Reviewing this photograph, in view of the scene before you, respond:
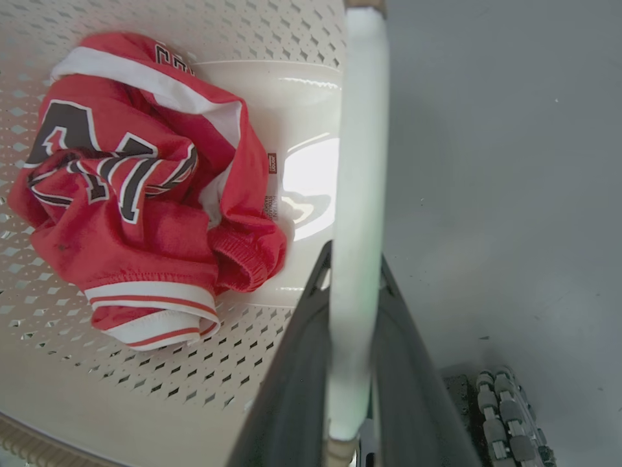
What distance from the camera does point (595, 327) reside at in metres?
0.352

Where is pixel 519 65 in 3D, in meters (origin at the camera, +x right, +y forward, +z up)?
(0.213, 0.304, 0.173)

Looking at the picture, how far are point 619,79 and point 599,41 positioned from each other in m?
0.045

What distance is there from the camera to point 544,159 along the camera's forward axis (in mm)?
322

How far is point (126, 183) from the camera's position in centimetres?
19.9

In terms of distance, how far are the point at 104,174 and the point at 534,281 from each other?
429 mm

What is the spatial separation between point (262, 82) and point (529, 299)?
380 mm

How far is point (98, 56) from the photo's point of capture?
0.711 ft

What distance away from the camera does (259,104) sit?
0.263 m

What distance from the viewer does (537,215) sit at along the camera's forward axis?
0.339 meters

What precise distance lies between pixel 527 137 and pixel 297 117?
0.249 m

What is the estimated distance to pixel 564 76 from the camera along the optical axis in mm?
298

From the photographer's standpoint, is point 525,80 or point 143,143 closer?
point 143,143

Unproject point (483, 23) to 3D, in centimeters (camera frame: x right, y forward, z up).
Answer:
(17.8, 31.0, 22.0)

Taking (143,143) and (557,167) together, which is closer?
(143,143)

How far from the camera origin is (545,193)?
13.06 inches

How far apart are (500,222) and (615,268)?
0.144 meters

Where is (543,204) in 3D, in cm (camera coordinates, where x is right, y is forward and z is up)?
(26.2, 33.5, 3.3)

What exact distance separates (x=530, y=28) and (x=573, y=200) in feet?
0.616

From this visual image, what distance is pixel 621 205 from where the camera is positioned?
0.315m
